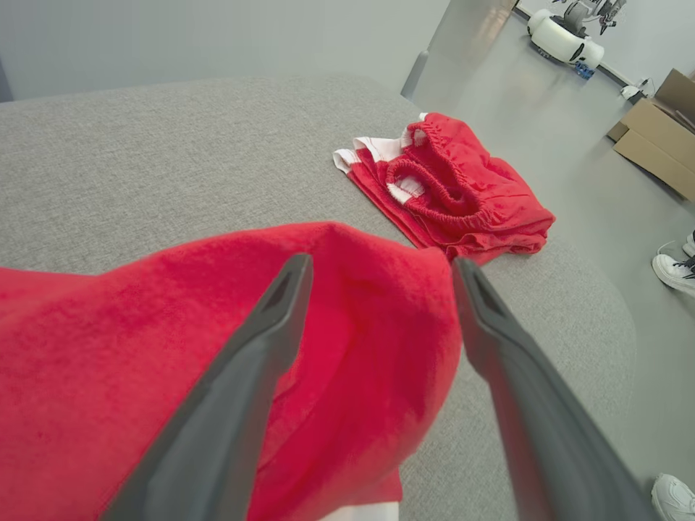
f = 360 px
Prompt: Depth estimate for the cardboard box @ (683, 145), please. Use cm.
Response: 183.9cm

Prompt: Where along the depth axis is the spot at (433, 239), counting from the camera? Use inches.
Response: 11.0in

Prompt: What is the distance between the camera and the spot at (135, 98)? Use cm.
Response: 28.5cm

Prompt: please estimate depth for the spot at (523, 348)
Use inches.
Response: 2.8in

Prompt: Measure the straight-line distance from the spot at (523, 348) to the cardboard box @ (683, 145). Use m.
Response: 2.692m

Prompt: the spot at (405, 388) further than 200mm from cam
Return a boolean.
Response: False

